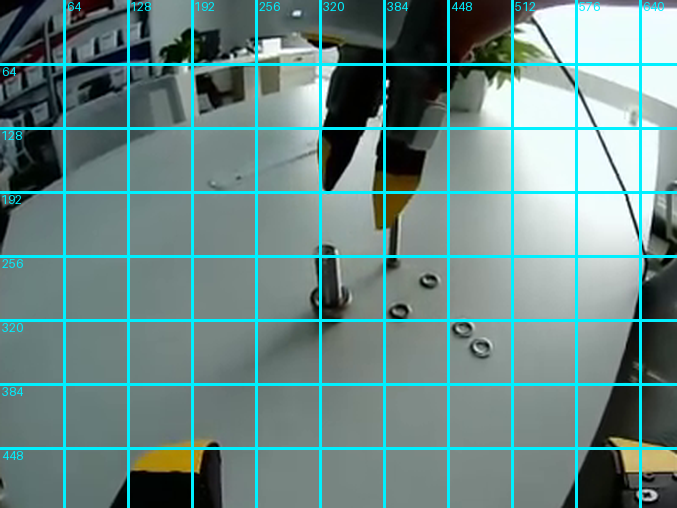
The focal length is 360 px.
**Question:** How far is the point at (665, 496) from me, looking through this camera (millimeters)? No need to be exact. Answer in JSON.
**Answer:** {"result_mm": 45}

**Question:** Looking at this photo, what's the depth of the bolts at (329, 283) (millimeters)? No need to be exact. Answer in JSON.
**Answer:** {"result_mm": 297}

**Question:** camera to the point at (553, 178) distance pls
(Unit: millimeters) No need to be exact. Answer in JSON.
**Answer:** {"result_mm": 571}

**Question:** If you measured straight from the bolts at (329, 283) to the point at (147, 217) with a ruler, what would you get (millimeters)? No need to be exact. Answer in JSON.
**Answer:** {"result_mm": 370}

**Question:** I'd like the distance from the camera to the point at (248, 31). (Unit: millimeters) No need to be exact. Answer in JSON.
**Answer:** {"result_mm": 3865}

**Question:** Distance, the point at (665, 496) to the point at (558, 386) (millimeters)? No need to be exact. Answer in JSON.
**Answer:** {"result_mm": 218}

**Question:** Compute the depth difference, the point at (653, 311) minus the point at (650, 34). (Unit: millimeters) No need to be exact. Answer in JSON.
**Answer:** {"result_mm": -1082}

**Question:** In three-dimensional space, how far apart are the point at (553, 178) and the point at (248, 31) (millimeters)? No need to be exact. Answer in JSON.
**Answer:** {"result_mm": 4539}

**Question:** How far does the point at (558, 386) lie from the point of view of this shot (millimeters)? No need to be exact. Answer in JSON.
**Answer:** {"result_mm": 237}

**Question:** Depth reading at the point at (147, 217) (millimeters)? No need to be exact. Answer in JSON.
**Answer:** {"result_mm": 506}

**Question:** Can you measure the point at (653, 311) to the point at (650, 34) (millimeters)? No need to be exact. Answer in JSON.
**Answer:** {"result_mm": 2517}

